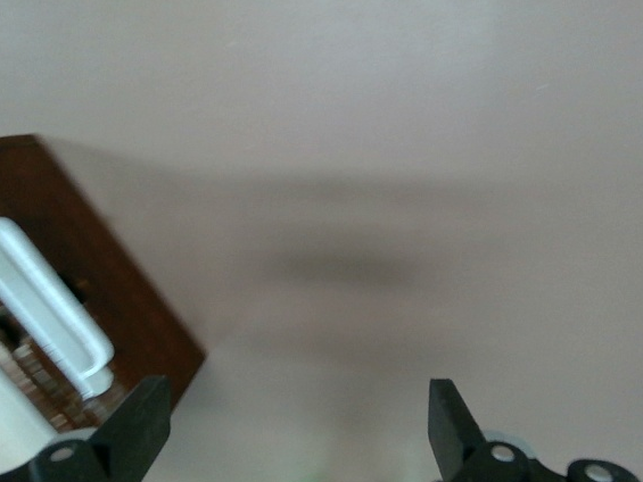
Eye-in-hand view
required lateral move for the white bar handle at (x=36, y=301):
left
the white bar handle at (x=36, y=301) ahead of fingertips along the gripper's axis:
0.230 m
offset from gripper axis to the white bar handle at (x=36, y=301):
left: 0.252 m; down: 0.058 m
